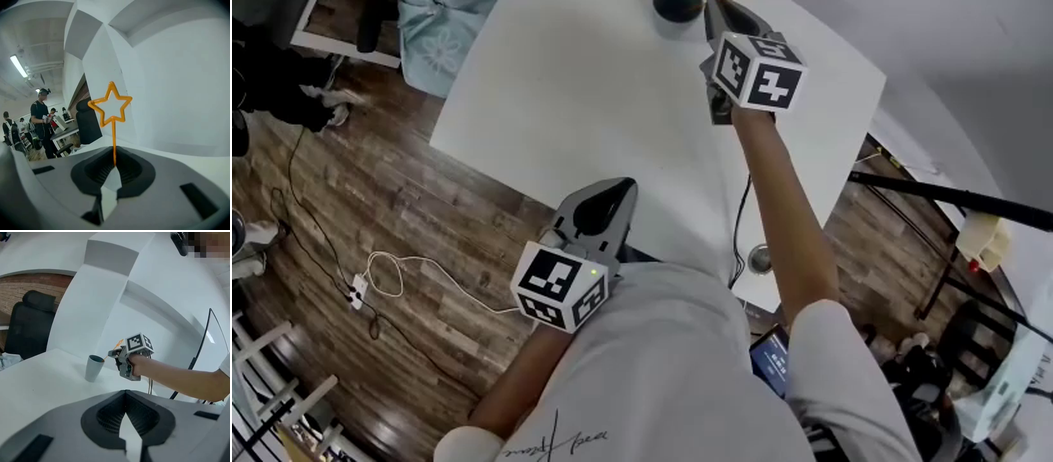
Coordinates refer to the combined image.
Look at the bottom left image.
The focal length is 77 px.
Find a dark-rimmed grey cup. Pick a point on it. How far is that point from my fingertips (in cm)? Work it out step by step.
Where the fingertips would meet: pixel (128, 388), depth ~ 11.0 cm
Dark-rimmed grey cup: pixel (94, 368), depth ~ 33.8 cm
Ahead = object depth - fingertip depth = 33.8 - 11.0 = 22.8 cm
Right of the fingertips ~ -13.8 cm
Down from the fingertips ~ 1.5 cm
Total distance = sqrt(ahead**2 + right**2 + down**2) = sqrt(22.8**2 + (-13.8)**2 + 1.5**2) = 26.7 cm
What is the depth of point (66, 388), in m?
0.249
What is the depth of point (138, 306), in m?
0.699
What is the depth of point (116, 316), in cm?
69.9
